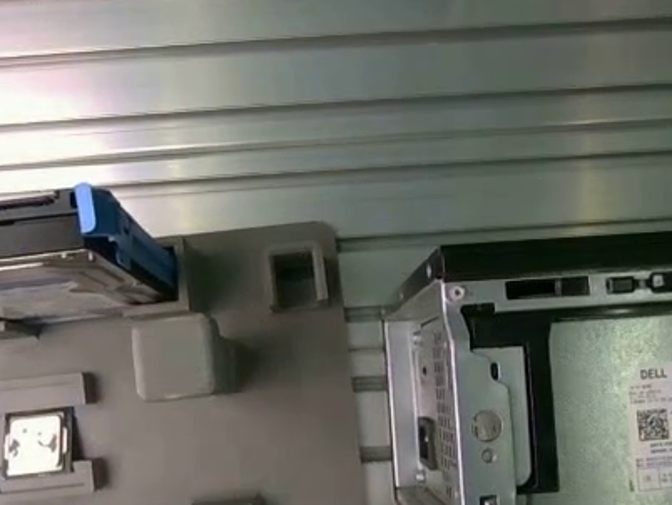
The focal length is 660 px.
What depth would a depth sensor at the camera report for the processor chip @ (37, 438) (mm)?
~355 millimeters
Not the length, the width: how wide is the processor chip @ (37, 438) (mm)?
~34 millimeters
